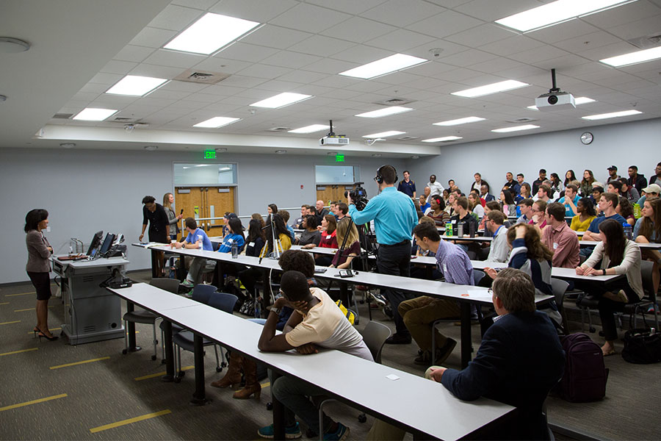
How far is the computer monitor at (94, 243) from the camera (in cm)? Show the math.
Endpoints: (102, 230), (91, 257)
True span ≈ 40.3 cm
Apparent span = √((102 - 91)² + (257 - 230)²) = 29 px
Focal length ≈ 450 px
Distance from the camera = focal length × true span / apparent span = 450 × 40.3 / 29 = 625.3 cm
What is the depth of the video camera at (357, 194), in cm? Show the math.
Endpoints: (351, 185), (367, 202)
True span ≈ 27.0 cm
Apparent span = √((367 - 351)² + (202 - 185)²) = 23 px
Distance from the camera = focal length × true span / apparent span = 450 × 27.0 / 23 = 528.3 cm
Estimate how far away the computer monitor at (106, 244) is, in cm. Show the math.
Endpoints: (111, 233), (101, 256)
True span ≈ 32.3 cm
Apparent span = √((111 - 101)² + (256 - 233)²) = 25 px
Distance from the camera = focal length × true span / apparent span = 450 × 32.3 / 25 = 581.4 cm
